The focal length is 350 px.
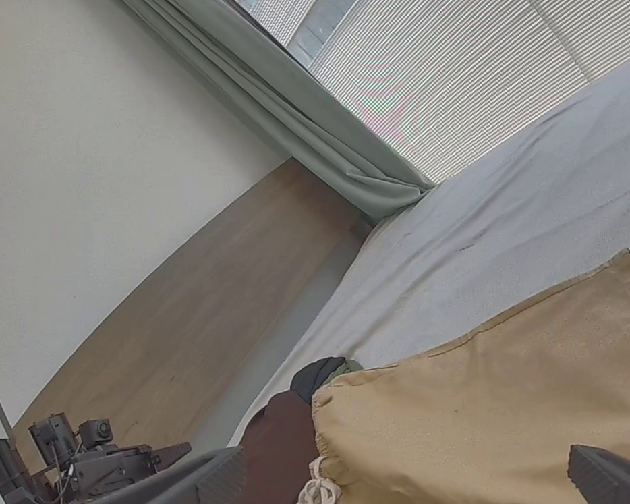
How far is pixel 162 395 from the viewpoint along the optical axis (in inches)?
36.08

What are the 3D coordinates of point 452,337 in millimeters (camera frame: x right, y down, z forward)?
(181, 115, 432)

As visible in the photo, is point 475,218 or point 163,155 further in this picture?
point 163,155

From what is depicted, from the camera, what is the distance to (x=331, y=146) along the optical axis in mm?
1322

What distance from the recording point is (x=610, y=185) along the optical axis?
1.194ft

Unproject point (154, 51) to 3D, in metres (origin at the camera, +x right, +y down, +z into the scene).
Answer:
(-0.738, -0.867, 1.421)

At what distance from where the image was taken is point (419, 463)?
0.844 feet

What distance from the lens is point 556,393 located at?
0.225m

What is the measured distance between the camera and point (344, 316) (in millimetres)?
890

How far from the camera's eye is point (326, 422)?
0.408 metres

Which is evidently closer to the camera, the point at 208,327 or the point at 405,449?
the point at 405,449

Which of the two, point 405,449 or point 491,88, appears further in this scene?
point 491,88

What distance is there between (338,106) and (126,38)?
1.026m

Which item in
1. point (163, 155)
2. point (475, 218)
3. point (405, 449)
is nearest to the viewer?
point (405, 449)

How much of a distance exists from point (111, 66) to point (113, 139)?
15.08 inches

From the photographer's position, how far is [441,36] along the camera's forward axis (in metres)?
1.010

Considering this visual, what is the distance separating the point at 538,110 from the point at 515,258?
2.730 feet

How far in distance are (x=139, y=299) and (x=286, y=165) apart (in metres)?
0.763

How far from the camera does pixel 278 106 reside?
1.297 m

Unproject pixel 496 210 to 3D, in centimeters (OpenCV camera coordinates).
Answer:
(35.3, -8.8, 62.6)

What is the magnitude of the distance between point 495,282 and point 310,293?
0.872 metres

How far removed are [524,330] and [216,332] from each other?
0.921 m

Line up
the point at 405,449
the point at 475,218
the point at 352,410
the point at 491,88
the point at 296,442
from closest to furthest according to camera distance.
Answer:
the point at 405,449, the point at 352,410, the point at 296,442, the point at 475,218, the point at 491,88
